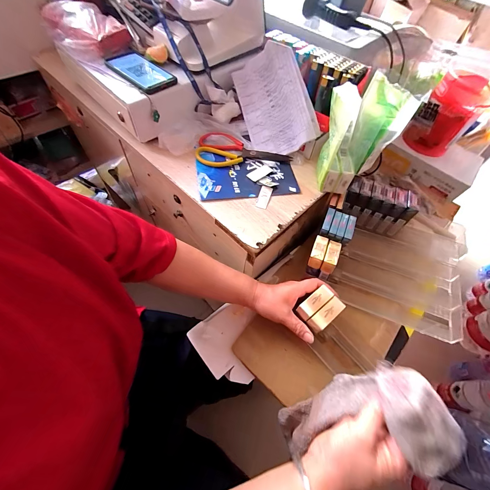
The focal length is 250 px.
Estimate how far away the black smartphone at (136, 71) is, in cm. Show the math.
Edge pixels: (105, 61), (177, 82)
Physical size across the line of sight ≈ 15.1 cm
Size in pixels = √((177 - 105)² + (82 - 61)²) = 75 px
Depth = focal length · physical size / size in pixels = 250 · 15.1 / 75 = 50.3 cm
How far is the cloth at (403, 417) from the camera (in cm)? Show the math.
Edge pixels: (278, 422), (465, 436)
Physical size across the line of sight ≈ 24.8 cm
Size in pixels = √((465 - 278)² + (436 - 422)²) = 188 px
Depth = focal length · physical size / size in pixels = 250 · 24.8 / 188 = 33.0 cm
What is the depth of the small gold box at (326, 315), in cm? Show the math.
Edge pixels: (310, 329), (341, 301)
Physical size across the line of sight ≈ 6.6 cm
Size in pixels = √((341 - 310)² + (329 - 301)²) = 42 px
Depth = focal length · physical size / size in pixels = 250 · 6.6 / 42 = 39.3 cm
